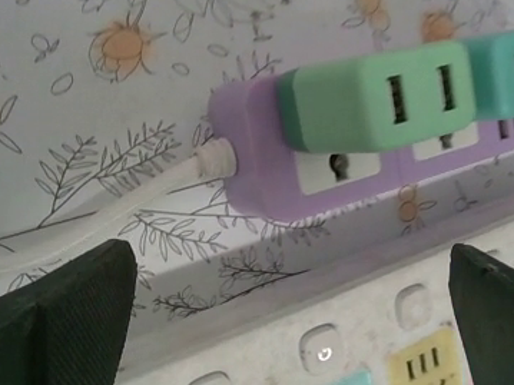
> If the goal is to get the mint-green cube-shaped plug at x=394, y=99 nearer the photo's vertical midline, should I tap its left or right side?
right
> Which side of the mint-green cube-shaped plug, right or left in the camera view, faces away from the purple plastic power strip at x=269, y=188?
right
> Measuring in pixels up from the bottom edge of the photo, is the mint-green cube-shaped plug at a greater height than the purple plastic power strip?
yes
